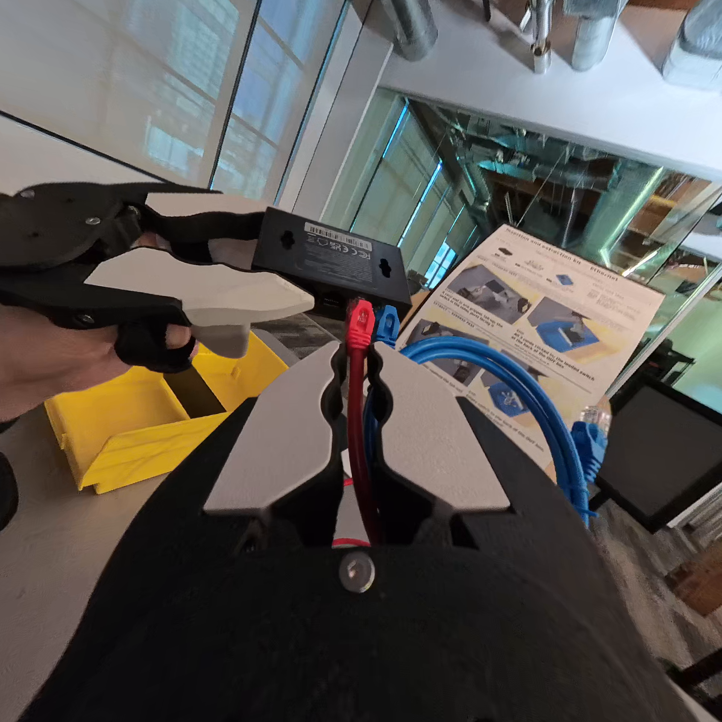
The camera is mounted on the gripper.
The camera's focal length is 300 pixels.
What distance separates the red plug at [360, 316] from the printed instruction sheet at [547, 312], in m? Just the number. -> 0.445
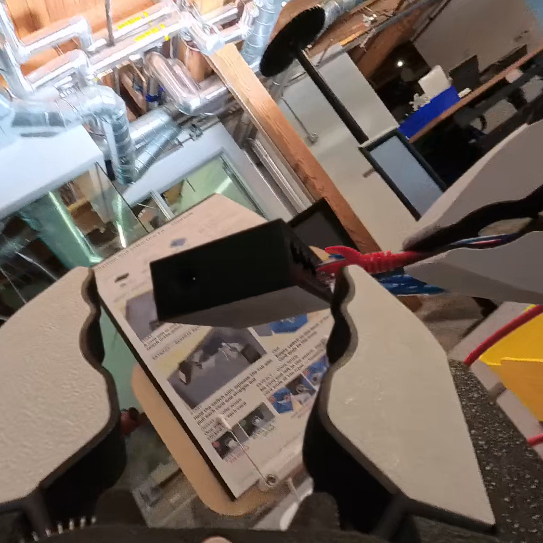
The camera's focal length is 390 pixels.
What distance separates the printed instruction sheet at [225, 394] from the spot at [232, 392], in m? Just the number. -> 0.009
